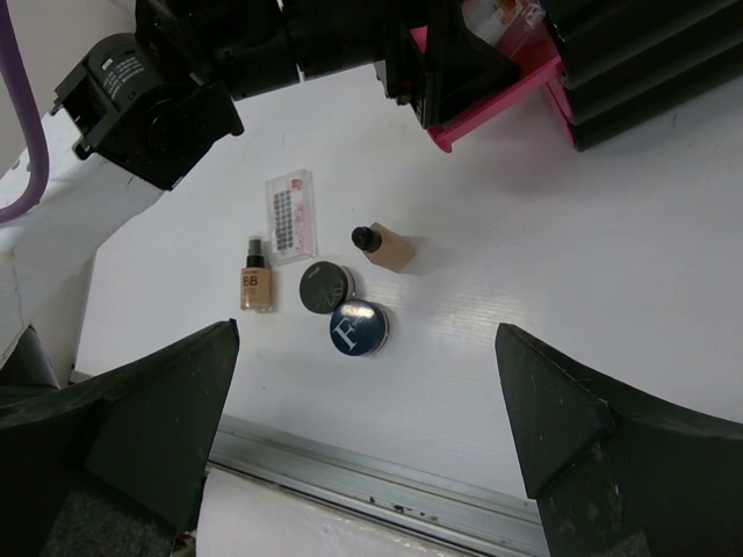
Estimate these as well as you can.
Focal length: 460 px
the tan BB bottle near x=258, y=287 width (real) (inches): 1.5
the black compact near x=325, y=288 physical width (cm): 6.6
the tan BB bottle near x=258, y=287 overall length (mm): 97
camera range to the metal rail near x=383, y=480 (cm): 49.2
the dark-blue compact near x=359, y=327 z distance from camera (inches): 19.7
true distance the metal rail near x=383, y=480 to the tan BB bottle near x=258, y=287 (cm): 27.2
